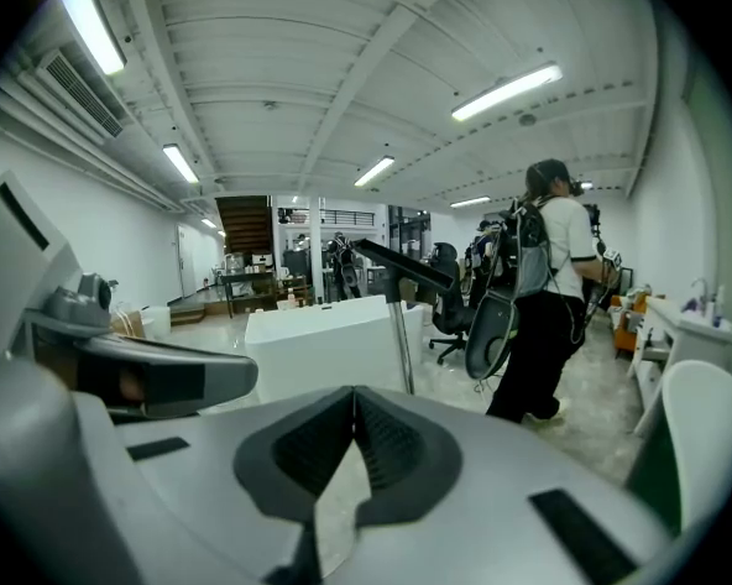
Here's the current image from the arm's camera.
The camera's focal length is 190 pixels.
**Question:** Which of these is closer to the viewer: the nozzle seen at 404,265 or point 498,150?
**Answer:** nozzle seen at 404,265

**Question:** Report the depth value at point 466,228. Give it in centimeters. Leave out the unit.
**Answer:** 459.9

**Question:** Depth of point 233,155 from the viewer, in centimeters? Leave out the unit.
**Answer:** 219.8

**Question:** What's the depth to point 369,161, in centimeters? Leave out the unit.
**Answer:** 310.1

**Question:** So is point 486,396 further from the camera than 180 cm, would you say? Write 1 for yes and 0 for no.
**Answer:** 0

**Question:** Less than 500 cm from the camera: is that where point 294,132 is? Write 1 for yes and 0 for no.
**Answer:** 1

